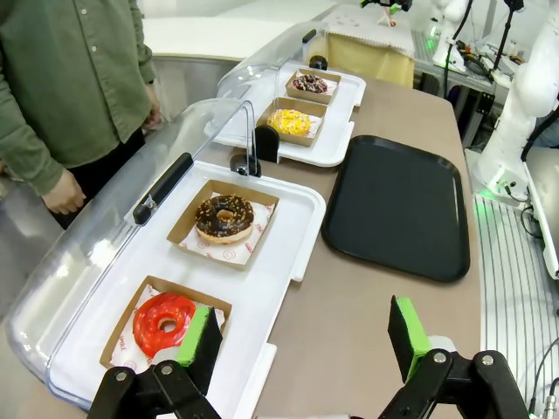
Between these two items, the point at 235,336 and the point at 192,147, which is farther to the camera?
the point at 235,336

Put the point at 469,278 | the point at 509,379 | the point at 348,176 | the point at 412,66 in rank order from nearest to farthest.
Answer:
the point at 509,379, the point at 469,278, the point at 348,176, the point at 412,66

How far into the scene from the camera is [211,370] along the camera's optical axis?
4.68 inches

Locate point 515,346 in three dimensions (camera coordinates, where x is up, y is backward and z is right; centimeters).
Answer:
(-28.4, -49.8, 50.5)

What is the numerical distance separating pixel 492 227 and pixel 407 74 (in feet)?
3.176

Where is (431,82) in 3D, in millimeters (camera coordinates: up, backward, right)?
(829, -1718, 961)

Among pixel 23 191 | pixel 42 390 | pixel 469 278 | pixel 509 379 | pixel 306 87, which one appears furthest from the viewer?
pixel 23 191

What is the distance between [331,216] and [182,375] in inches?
18.41

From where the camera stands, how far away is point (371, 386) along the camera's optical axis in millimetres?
352

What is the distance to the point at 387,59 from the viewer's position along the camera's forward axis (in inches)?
53.13

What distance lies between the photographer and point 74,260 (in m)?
0.239

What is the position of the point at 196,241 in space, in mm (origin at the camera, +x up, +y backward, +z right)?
(-43, -484, -130)

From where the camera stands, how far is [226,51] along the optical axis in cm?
106.2

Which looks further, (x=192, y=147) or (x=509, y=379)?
(x=192, y=147)

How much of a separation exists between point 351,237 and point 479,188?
0.562 meters

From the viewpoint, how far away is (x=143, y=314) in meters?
0.364

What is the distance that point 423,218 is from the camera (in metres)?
0.549

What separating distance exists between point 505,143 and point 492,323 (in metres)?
0.500

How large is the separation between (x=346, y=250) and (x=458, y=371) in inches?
15.84

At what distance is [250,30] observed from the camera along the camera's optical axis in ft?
4.180

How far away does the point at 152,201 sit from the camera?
0.889 feet

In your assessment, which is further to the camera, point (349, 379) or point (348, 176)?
point (348, 176)

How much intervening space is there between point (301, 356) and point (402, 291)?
18.3 cm
